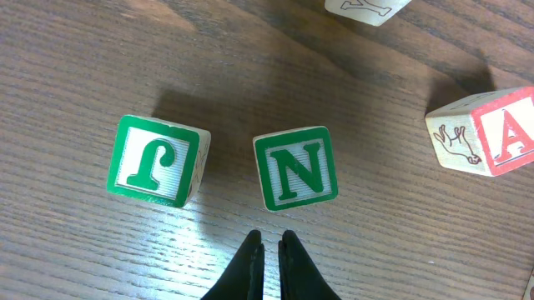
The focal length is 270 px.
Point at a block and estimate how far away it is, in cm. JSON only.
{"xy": [162, 147], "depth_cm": 9.9}
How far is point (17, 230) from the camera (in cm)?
12.8
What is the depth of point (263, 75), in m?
0.13
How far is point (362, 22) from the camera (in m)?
0.13
